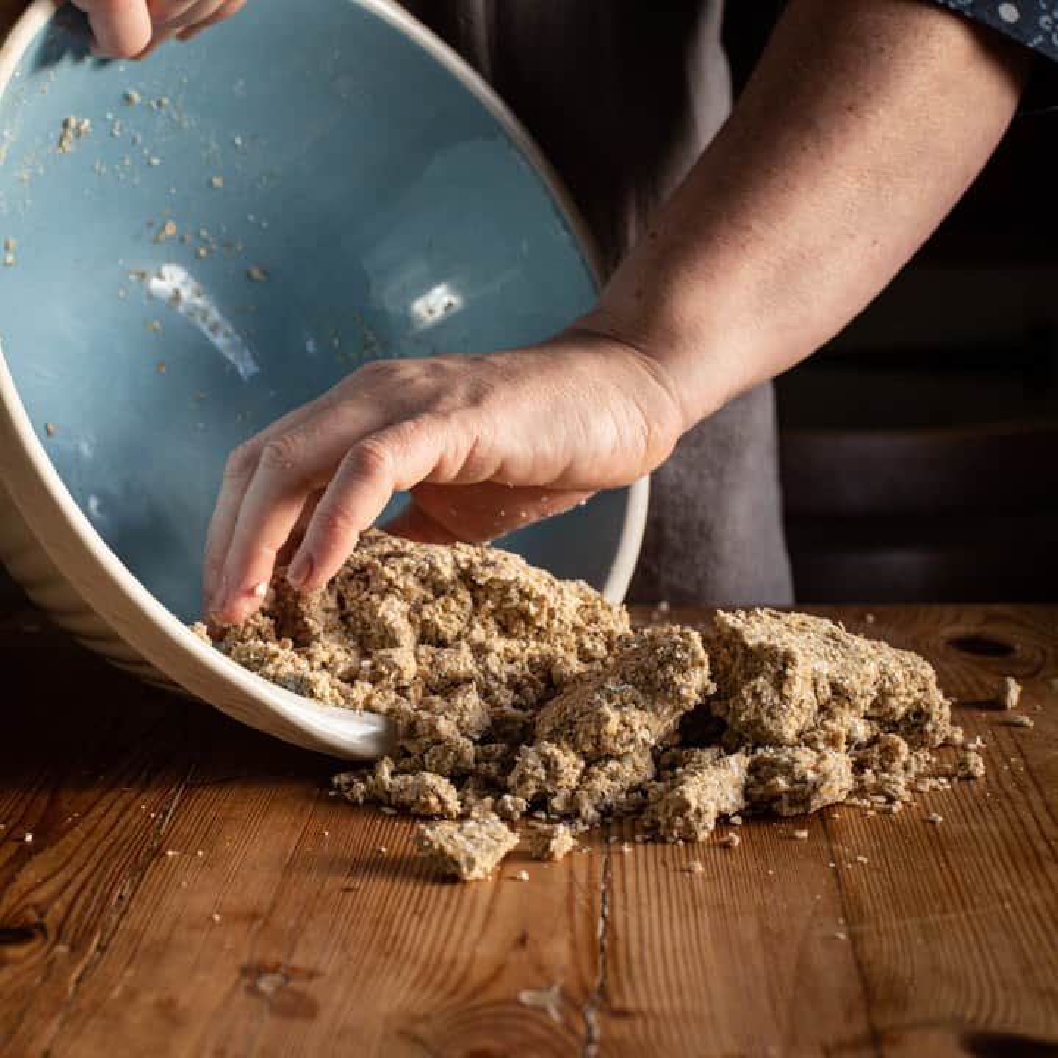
Query: Straight-line distance, the dough crumb seen at (468, 847) to the dough pile on table seen at (589, 703)?
A. 19.5 cm
B. 29.3 cm
C. 13.0 cm
D. 8.6 cm
Result: D. 8.6 cm
Query: If I'm looking through this camera, how far away is the dough crumb seen at (468, 847)?
A. 30.1 cm
B. 76.1 cm
C. 47.9 cm
D. 19.0 cm
Result: B. 76.1 cm
Query: what is distance of the dough pile on table to the camera
A. 168.1 cm
B. 342.9 cm
C. 82.4 cm
D. 699.3 cm
Result: C. 82.4 cm
Query: wondering how long the dough pile on table is
A. 59.3 cm
B. 27.3 cm
Result: B. 27.3 cm
